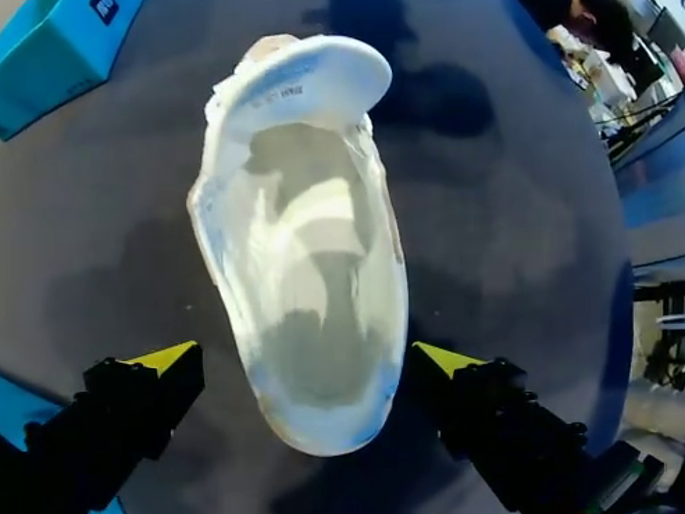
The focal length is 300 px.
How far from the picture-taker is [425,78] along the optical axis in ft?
0.813

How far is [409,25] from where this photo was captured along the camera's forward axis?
0.259m

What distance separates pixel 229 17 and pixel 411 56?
0.744 ft

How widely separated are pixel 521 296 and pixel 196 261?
278 millimetres

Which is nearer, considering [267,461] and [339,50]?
[339,50]

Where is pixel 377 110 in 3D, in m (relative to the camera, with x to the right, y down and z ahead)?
(0.034, -0.130, 0.239)

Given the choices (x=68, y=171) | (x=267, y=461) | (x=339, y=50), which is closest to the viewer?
(x=339, y=50)

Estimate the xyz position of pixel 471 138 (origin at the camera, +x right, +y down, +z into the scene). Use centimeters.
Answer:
(12.4, -10.7, 24.1)

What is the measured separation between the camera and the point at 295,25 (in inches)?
9.91

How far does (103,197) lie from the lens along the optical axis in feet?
0.714

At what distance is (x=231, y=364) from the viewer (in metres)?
0.207

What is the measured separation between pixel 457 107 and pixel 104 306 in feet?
1.273

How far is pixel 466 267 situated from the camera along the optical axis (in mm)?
225

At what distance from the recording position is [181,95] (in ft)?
0.770

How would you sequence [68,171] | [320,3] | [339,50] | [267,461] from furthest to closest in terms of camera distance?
1. [320,3]
2. [68,171]
3. [267,461]
4. [339,50]

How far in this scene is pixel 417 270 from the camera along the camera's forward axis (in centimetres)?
22.3

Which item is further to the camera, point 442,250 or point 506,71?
point 506,71

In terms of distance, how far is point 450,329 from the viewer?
218 mm

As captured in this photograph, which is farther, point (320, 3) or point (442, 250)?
point (320, 3)

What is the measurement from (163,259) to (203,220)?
0.468 feet

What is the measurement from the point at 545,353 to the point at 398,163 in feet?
0.737

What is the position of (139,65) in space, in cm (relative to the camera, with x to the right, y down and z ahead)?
(-24.4, -23.4, 23.9)

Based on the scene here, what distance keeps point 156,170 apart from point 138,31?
27.0 cm
